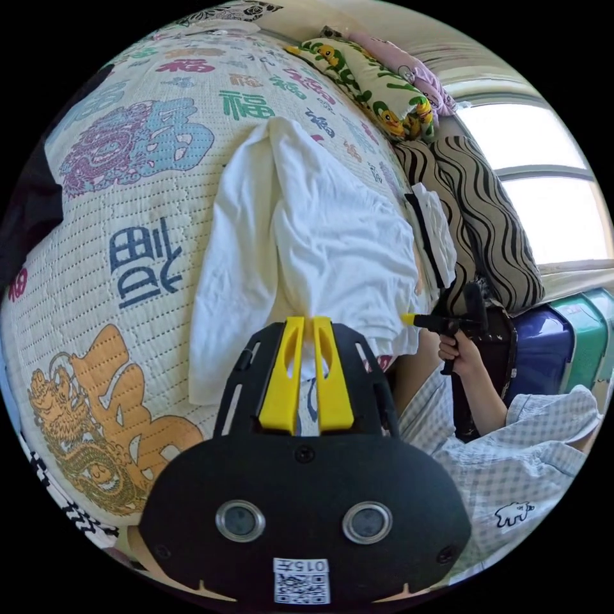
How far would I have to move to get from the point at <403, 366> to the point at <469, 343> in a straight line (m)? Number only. 0.211
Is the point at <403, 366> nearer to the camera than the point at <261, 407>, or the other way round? point at <261, 407>
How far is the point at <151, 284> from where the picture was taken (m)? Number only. 0.101
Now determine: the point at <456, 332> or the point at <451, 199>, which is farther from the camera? point at <451, 199>
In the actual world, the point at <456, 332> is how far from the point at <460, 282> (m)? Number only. 0.650
